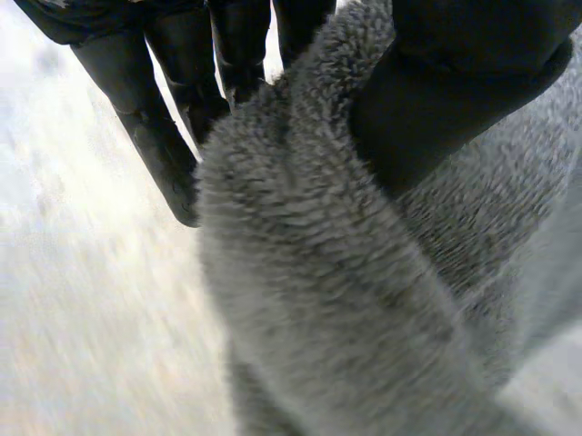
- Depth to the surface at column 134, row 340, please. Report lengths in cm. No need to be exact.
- Approximately 46 centimetres
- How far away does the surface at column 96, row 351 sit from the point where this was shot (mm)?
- Approximately 443 millimetres
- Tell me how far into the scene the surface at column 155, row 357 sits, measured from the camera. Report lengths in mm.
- Approximately 449 millimetres
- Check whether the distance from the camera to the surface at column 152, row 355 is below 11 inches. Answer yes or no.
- No
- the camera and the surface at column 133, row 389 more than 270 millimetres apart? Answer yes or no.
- Yes
